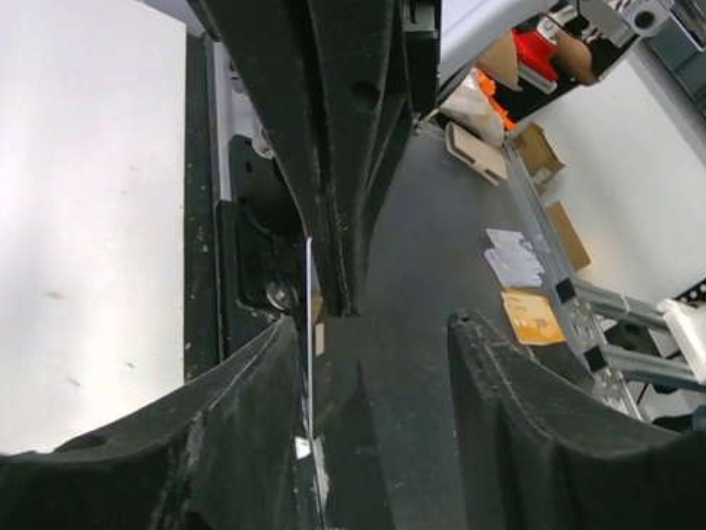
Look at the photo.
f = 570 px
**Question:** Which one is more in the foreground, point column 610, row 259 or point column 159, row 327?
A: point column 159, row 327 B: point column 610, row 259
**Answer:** A

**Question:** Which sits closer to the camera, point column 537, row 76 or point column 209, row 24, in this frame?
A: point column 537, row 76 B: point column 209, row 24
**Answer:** B

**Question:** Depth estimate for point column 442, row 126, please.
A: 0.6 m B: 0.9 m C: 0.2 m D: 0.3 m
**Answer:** B

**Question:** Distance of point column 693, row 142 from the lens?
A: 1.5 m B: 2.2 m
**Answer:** B

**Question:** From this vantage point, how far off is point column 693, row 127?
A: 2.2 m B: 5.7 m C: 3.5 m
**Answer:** A

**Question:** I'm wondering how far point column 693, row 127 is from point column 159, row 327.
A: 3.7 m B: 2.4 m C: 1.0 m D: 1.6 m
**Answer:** B

